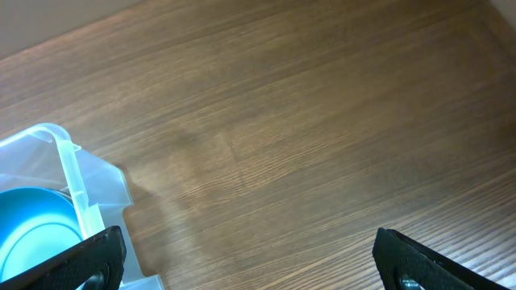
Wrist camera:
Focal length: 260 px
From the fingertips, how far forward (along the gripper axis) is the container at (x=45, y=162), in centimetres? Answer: Roughly 20.1 centimetres ahead of the tips.
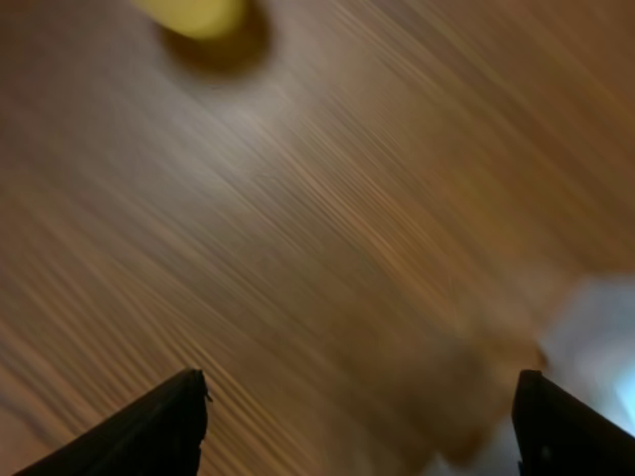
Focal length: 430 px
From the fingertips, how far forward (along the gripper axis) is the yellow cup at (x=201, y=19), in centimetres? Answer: Roughly 21.6 centimetres ahead of the tips.
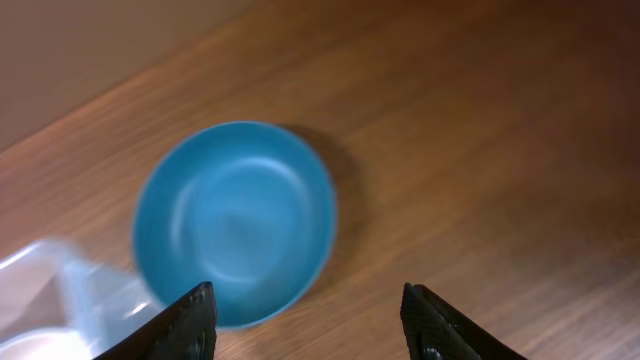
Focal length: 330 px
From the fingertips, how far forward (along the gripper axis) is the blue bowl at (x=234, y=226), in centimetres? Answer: Roughly 22.5 centimetres ahead of the tips.
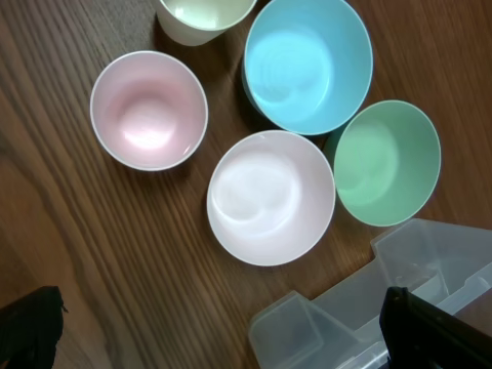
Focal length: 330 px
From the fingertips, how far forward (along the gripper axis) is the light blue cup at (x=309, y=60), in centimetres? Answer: Roughly 27.4 centimetres ahead of the tips.
